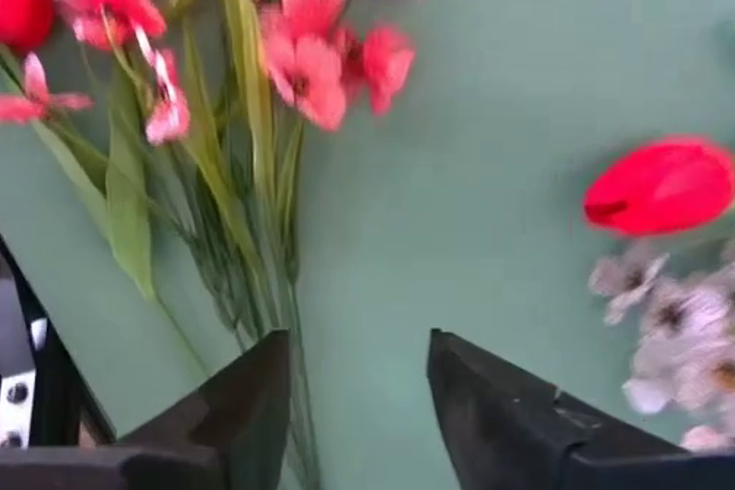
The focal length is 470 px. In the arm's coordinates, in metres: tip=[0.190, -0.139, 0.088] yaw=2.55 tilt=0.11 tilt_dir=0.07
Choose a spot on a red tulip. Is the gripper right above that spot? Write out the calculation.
Red tulip: pixel (664, 190)
Spot straight below the gripper: (364, 222)
Offset right in the image ≈ 0.095 m
Offset up in the image ≈ 0.024 m
Image right, in the arm's axes = (cos(yaw), sin(yaw)) = (cos(2.55), sin(2.55)) = (-0.830, 0.558)
Image up, in the arm's axes = (-sin(yaw), cos(yaw)) = (-0.558, -0.830)
Move = offset right × image right + offset up × image up = 0.095 × (-0.830, 0.558) + 0.024 × (-0.558, -0.830) = (-0.092, 0.033) m
Goal = tip + move = (0.190, -0.139) + (-0.092, 0.033) = (0.098, -0.106) m
Distance to move = √((-0.092)² + 0.033²) = 0.098 m
Lined up (within 0.02 m)? 0.098 ≥ 0.02, so no
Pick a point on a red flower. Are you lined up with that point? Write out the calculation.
Red flower: pixel (304, 60)
Spot straight below the gripper: (364, 222)
Offset right in the image ≈ -0.021 m
Offset up in the image ≈ 0.062 m
Image right, in the arm's axes = (cos(yaw), sin(yaw)) = (cos(2.55), sin(2.55)) = (-0.830, 0.558)
Image up, in the arm's axes = (-sin(yaw), cos(yaw)) = (-0.558, -0.830)
Move = offset right × image right + offset up × image up = -0.021 × (-0.830, 0.558) + 0.062 × (-0.558, -0.830) = (-0.017, -0.063) m
Goal = tip + move = (0.190, -0.139) + (-0.017, -0.063) = (0.173, -0.202) m
Distance to move = √((-0.017)² + (-0.063)²) = 0.065 m
Lined up (within 0.02 m)? 0.065 ≥ 0.02, so no
